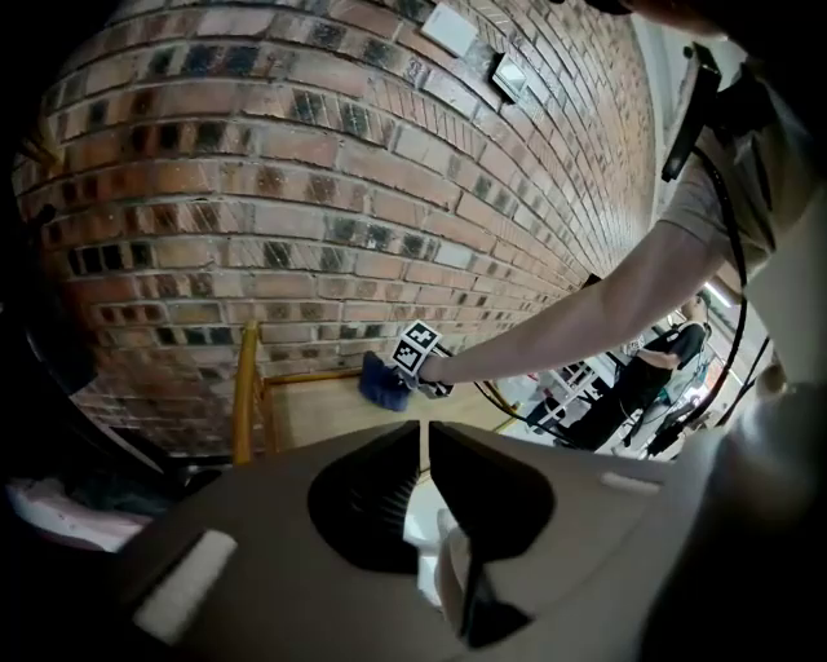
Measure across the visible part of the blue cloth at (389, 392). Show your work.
True size ≈ 14.2 cm
Edges: (361, 368), (405, 406)
Apparent size = sqrt((405 - 361)^2 + (406 - 368)^2) = 58 px
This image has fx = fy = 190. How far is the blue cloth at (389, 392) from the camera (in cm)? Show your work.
Distance from the camera = focal length * true size / apparent size = 190 * 14.2 / 58 = 46.5 cm
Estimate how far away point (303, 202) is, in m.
0.25
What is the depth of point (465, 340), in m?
0.80
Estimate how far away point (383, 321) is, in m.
0.51
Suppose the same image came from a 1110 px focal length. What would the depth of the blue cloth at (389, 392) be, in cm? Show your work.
Distance from the camera = focal length * true size / apparent size = 1110 * 14.2 / 58 = 271.8 cm
